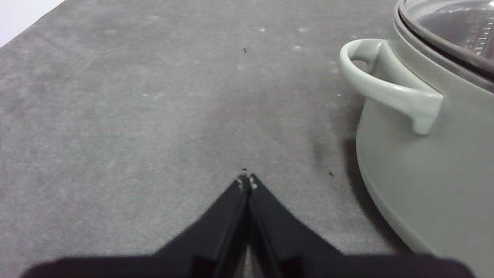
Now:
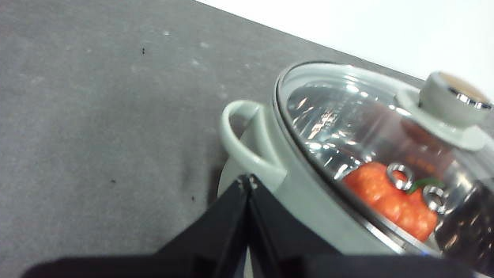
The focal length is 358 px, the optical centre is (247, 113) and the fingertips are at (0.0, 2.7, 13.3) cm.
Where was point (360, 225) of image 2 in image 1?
out of view
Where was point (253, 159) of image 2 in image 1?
[394, 89]
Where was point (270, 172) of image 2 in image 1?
[420, 100]
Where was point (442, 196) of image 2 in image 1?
out of view
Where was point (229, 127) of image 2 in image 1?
[353, 63]
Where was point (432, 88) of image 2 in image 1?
out of view
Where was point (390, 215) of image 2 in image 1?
out of view
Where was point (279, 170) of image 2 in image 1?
[432, 95]
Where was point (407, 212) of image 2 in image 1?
out of view
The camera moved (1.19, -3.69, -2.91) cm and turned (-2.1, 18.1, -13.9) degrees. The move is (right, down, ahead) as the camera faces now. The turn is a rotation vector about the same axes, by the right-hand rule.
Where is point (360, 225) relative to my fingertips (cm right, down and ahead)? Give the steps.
In image 1: out of view, so can't triangulate
Depth by eye ≈ 19.6 cm
Right of the camera = (x - centre x) × depth / focal length = (360 - 247) × 19.6 / 358 = 6.2 cm
Down from the camera = (y - centre y) × depth / focal length = (225 - 113) × 19.6 / 358 = 6.1 cm
Offset = (right, down, depth) - fingertips = (6.2, 6.1, 19.6) - (0.0, 2.7, 13.3) = (6.2, 3.4, 6.3) cm
If I closed now, would that point be between the fingertips? no
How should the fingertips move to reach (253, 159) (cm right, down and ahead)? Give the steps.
In image 1: (394, 89)
Lens distortion: small
Without the rotation = (394, 89) rotated by (2.1, -18.1, 13.9) degrees = (277, 98)
Disparity in y = 98 - 159 = -61 px
Pixels from centre = 98 - 113 = -15 px
Depth = (focal length × move down - pixels from centre × move ahead) / disparity = (358 × (-3.69) - (-15) × (-2.91)) / (-61) = (-1321.02 - 43.65) / (-61) = -1364.67 / (-61) = 22.4 cm
Right of the camera = (x - centre x) × depth / focal length = (253 - 247) × 22.4 / 358 = 0.4 cm
Down from the camera = (y - centre y) × depth / focal length = (159 - 113) × 22.4 / 358 = 2.9 cm
Offset = (right, down, depth) - fingertips = (0.4, 2.9, 22.4) - (0.0, 2.7, 13.3) = (0.4, 0.2, 9.1) cm
If I closed now, would that point be between the fingertips? no
